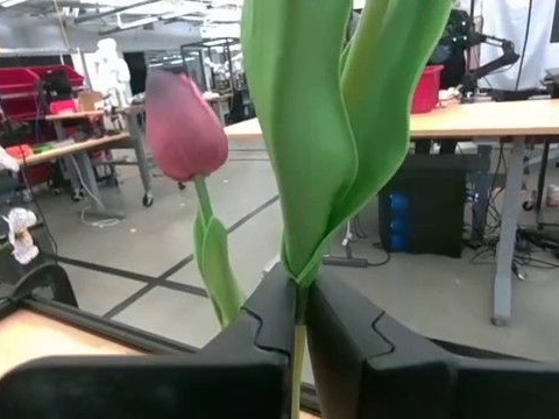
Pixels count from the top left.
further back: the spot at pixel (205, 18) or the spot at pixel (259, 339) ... spot at pixel (205, 18)
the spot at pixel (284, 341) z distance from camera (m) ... 0.06
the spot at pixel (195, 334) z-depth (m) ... 1.79
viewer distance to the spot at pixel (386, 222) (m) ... 2.39
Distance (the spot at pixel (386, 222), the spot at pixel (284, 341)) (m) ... 2.42
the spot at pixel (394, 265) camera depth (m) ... 2.26
